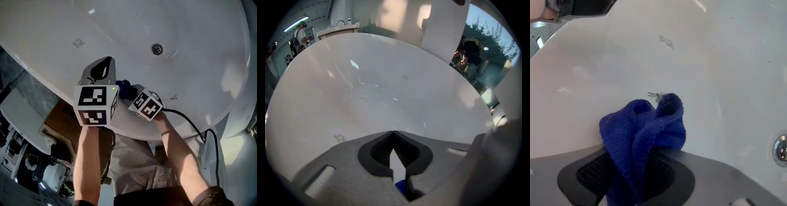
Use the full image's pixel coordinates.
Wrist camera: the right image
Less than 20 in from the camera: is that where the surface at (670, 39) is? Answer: Yes
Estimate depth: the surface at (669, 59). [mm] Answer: Approximately 266 mm.
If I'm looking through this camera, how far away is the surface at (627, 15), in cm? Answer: Approximately 22.8 cm.
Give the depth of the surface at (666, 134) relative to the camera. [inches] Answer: 3.7 in.
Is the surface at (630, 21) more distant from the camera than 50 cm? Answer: No
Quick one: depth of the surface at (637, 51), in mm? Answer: Looks like 208 mm.
